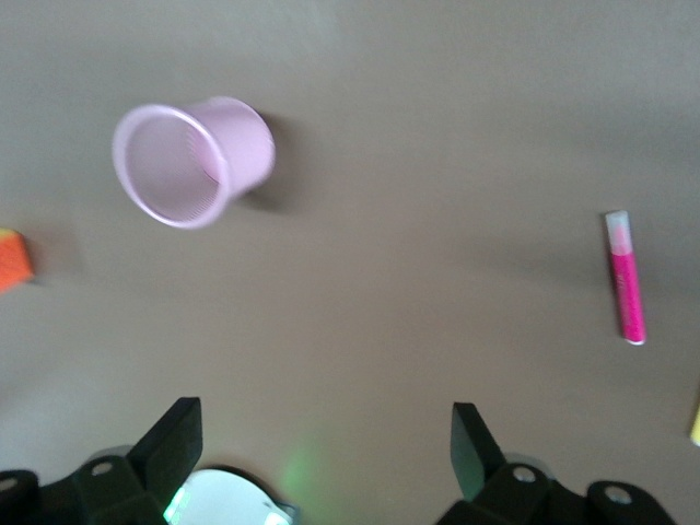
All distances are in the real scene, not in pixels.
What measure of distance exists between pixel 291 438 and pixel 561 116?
0.47 metres

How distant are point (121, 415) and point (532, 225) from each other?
598mm

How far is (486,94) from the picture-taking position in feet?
1.09

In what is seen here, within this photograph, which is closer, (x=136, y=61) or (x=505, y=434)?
(x=136, y=61)

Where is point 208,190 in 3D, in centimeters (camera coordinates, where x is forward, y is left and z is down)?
(39.3, 13.4, -7.1)

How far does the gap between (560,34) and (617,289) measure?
0.22 metres

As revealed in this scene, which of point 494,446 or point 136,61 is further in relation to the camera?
point 136,61

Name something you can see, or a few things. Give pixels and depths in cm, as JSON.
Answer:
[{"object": "pink marker", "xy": [628, 279], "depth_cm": 36.5}, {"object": "pink cup", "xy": [191, 163], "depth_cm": 39.6}]

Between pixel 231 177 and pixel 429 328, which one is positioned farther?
pixel 429 328

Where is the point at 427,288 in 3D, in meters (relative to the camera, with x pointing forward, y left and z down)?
(0.417, -0.073, 0.021)

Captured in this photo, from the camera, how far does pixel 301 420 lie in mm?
535

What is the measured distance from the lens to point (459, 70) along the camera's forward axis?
1.077ft

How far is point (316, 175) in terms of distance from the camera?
389 mm

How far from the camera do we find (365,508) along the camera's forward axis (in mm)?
586

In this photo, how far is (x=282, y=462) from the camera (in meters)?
0.58

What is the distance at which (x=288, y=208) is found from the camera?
1.341ft

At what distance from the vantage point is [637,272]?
1.215 ft

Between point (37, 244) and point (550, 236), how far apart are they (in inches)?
22.07
